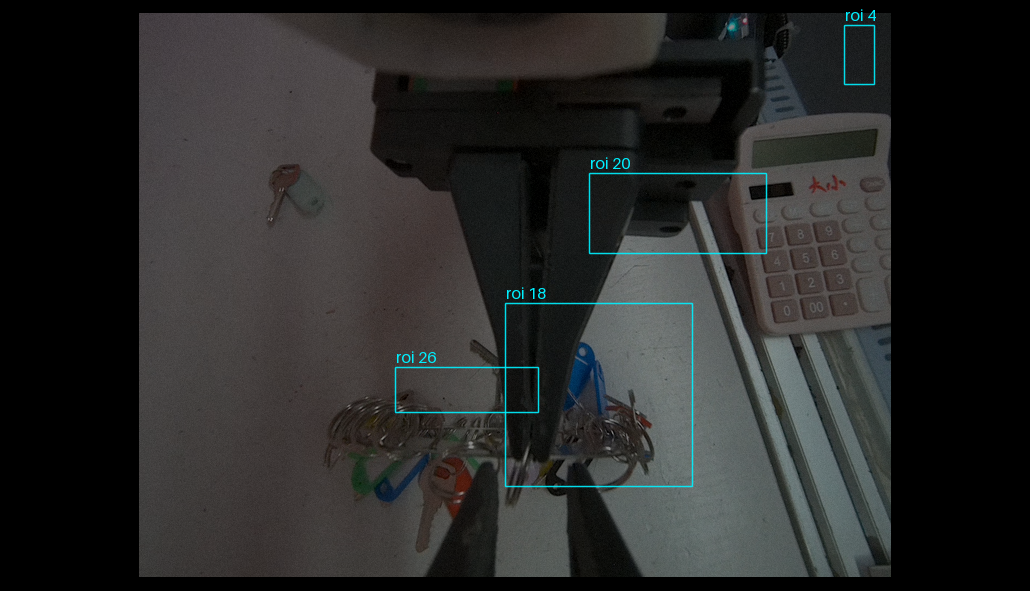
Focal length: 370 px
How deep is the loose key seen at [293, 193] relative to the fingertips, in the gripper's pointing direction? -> Close to 24.4 cm.
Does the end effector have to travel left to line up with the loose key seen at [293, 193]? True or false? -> true
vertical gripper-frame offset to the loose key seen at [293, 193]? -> It's 0.9 cm up.
